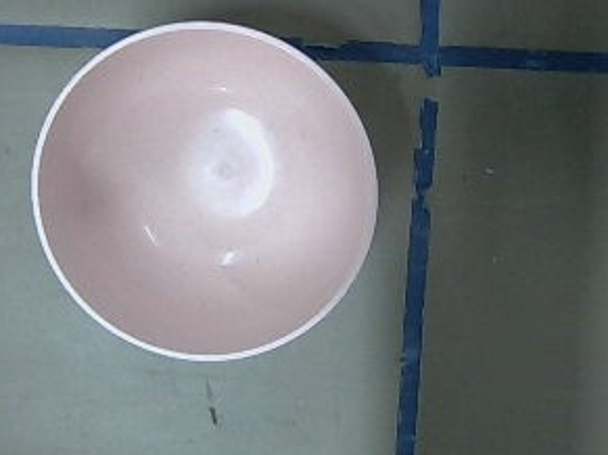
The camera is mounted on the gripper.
breadth of the pink bowl - 14.8 centimeters
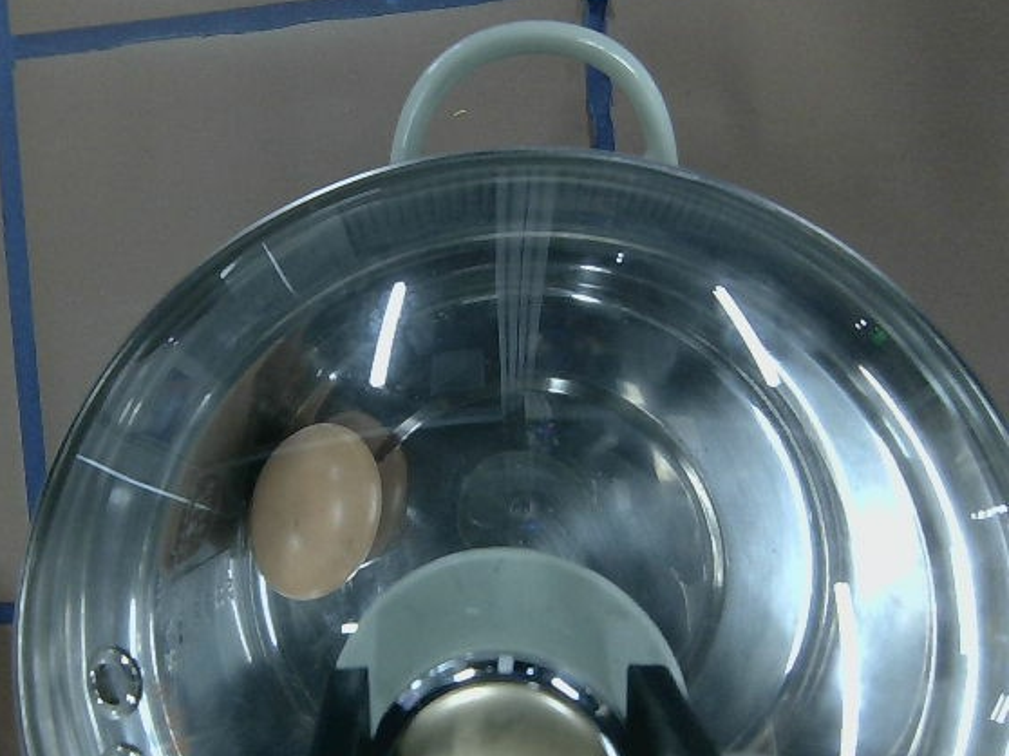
breadth of the tan egg at x=315, y=510 - 4.2 centimeters
